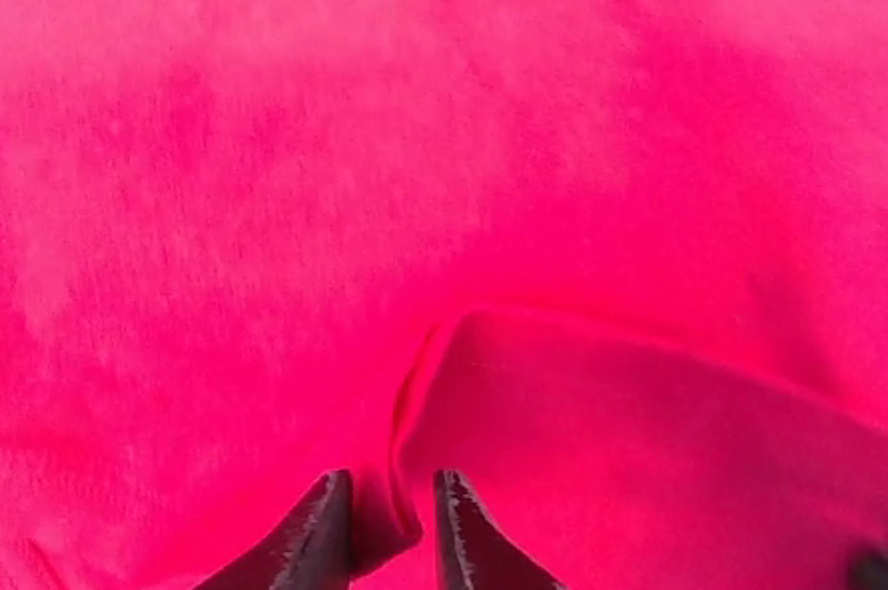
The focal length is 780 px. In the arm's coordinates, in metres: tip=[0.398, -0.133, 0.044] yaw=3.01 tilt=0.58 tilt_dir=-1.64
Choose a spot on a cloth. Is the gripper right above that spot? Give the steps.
Cloth: pixel (627, 198)
Where the gripper would land: (404, 435)
Error right in the picture: about 0.047 m
Error up in the picture: about 0.052 m
Picture right, in the arm's axes = (cos(yaw), sin(yaw)) = (cos(3.01), sin(3.01)) = (-0.991, 0.131)
Picture up, in the arm's axes = (-sin(yaw), cos(yaw)) = (-0.131, -0.991)
Move = error right * picture right + error up * picture up = 0.047 * (-0.991, 0.131) + 0.052 * (-0.131, -0.991) = (-0.053, -0.045) m
New position = tip + move = (0.398, -0.133) + (-0.053, -0.045) = (0.345, -0.178) m
Distance to move = sqrt((-0.053)^2 + (-0.045)^2) = 0.070 m
Lined up (within 0.02 m)? 0.070 >= 0.02, so no
